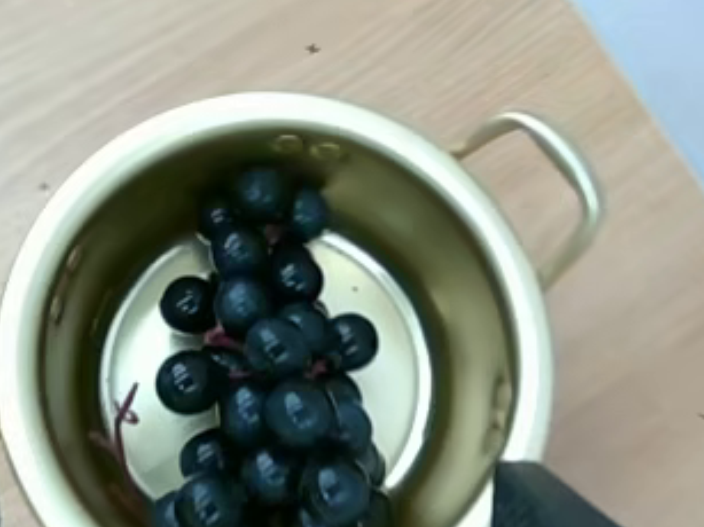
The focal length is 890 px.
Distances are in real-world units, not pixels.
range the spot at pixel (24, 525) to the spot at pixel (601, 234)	248 millimetres.
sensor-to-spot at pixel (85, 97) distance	347 millimetres.
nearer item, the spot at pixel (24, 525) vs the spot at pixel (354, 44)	The spot at pixel (24, 525).
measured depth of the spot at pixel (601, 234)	369 millimetres.
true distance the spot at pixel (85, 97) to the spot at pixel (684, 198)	251 millimetres.
